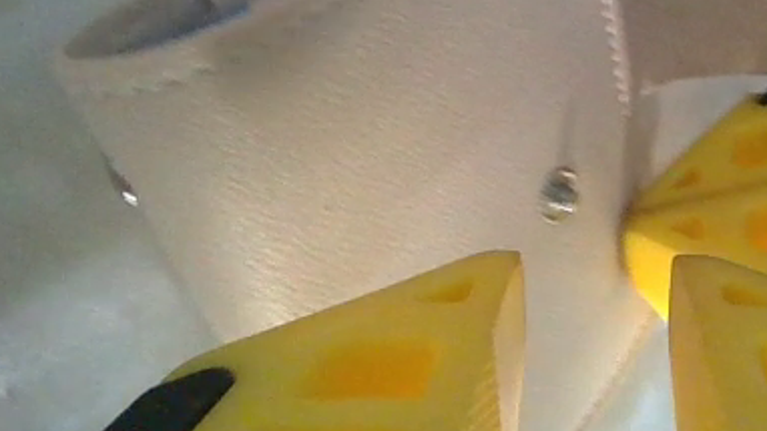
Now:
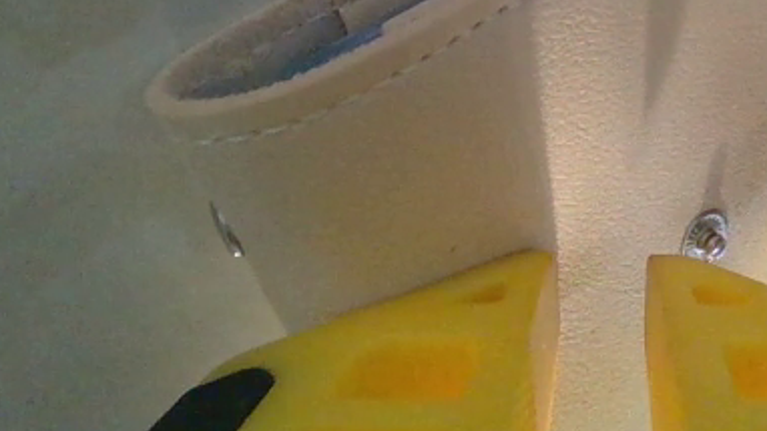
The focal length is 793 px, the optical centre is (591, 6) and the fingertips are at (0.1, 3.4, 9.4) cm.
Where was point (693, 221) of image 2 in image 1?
[547, 178]
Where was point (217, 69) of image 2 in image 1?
[101, 37]
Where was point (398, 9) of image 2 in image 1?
out of view
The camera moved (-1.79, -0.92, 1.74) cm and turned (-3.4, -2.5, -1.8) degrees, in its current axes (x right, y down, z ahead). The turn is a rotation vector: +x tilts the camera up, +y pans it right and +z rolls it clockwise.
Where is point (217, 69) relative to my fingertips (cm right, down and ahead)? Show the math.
Same point in image 1: (101, 37)
Lens distortion: small
With the camera's turn undone = (101, 37) rotated by (3.4, 2.5, 1.8) degrees = (148, -25)
Parallax in y = -25 - 69 = -94 px
Pixels from centre = -25 - 6 = -31 px
Depth = (focal length · move down - pixels from centre · move ahead) / parallax = (793 · (-0.92) - (-31) · 1.74) / (-94) = (-729.56 - (-53.94)) / (-94) = -675.62 / (-94) = 7.2 cm
Right of the camera = (x - centre x) · depth / focal length = (217 - 591) · 7.2 / 793 = -3.4 cm
Down from the camera = (y - centre y) · depth / focal length = (69 - 6) · 7.2 / 793 = 0.6 cm
Offset = (right, down, depth) - fingertips = (-3.4, 0.6, 7.2) - (0.1, 3.4, 9.4) = (-3.5, -2.8, -2.2) cm
Is that point where the fingertips would close? no
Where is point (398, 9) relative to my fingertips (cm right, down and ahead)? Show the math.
Same point in image 1: out of view, so can't triangulate
Depth by eye ≈ 8.6 cm
Right of the camera = (x - centre x) · depth / focal length = (398 - 591) · 8.6 / 793 = -2.1 cm
Down from the camera = (y - centre y) · depth / focal length = (9 - 6) · 8.6 / 793 = 0.0 cm
Offset = (right, down, depth) - fingertips = (-2.1, 0.0, 8.6) - (0.1, 3.4, 9.4) = (-2.2, -3.4, -0.8) cm
Is that point where the fingertips would close? no
